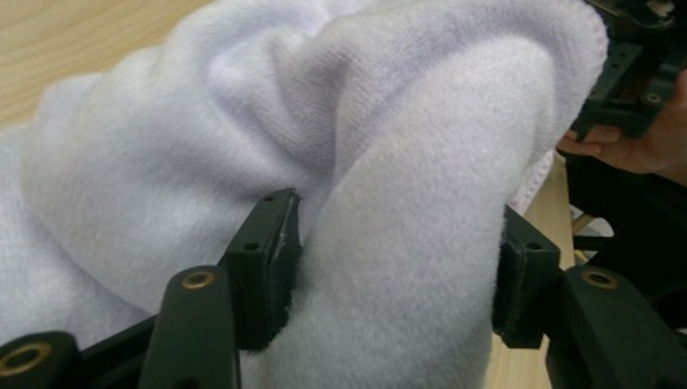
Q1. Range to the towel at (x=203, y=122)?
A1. 0.100 meters

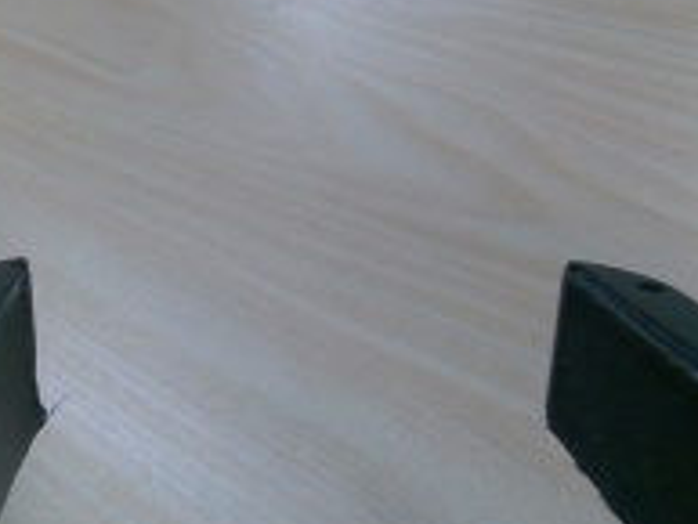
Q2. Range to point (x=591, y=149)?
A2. 0.203 meters

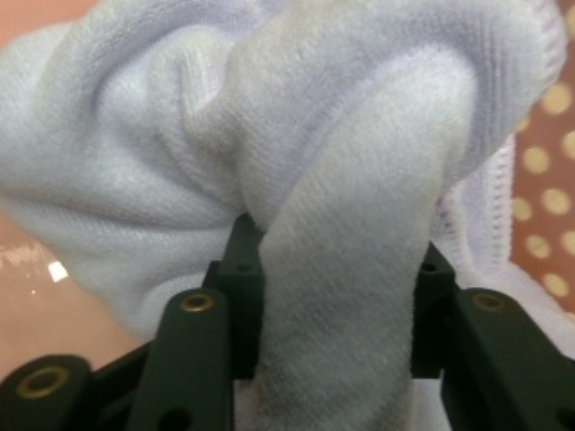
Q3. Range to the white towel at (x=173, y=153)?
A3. 0.091 meters

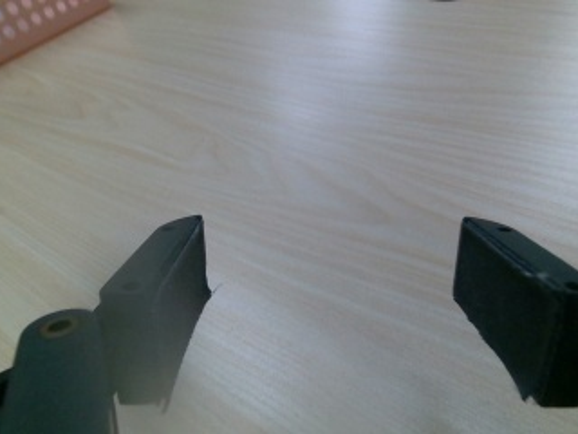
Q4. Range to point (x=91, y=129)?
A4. 0.279 meters

